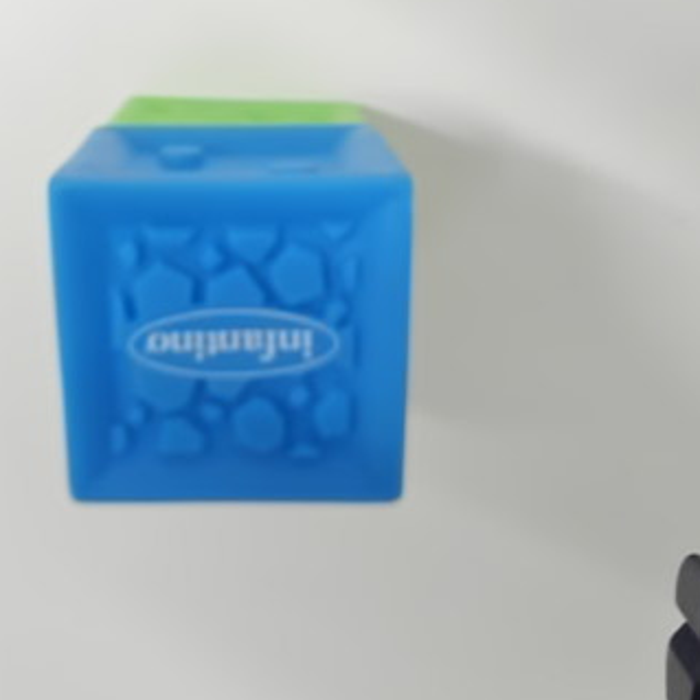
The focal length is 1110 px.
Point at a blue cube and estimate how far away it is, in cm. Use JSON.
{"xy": [231, 233], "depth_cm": 16.5}
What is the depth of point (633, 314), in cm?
27.5
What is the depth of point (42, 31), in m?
0.254
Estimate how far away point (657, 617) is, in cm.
29.9
